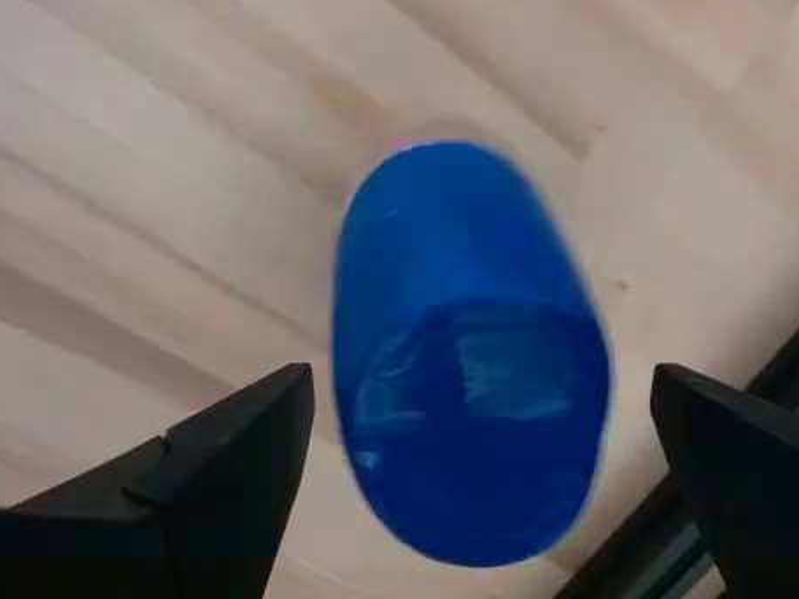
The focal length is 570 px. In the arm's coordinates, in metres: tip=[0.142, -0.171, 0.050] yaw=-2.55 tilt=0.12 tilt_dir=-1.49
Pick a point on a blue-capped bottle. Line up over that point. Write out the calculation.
Blue-capped bottle: pixel (470, 354)
Spot straight below the gripper: (491, 383)
Offset right in the picture ≈ -0.007 m
Offset up in the picture ≈ 0.016 m
Picture right, in the arm's axes = (cos(yaw), sin(yaw)) = (cos(-2.55), sin(-2.55)) = (-0.830, -0.558)
Picture up, in the arm's axes = (-sin(yaw), cos(yaw)) = (0.558, -0.830)
Move = offset right * picture right + offset up * picture up = -0.007 * (-0.830, -0.558) + 0.016 * (0.558, -0.830) = (0.015, -0.009) m
Goal = tip + move = (0.142, -0.171) + (0.015, -0.009) = (0.157, -0.180) m
Length of the move = sqrt(0.015^2 + (-0.009)^2) = 0.017 m
Lined up before moving (within 0.02 m)? 0.017 < 0.02, so yes
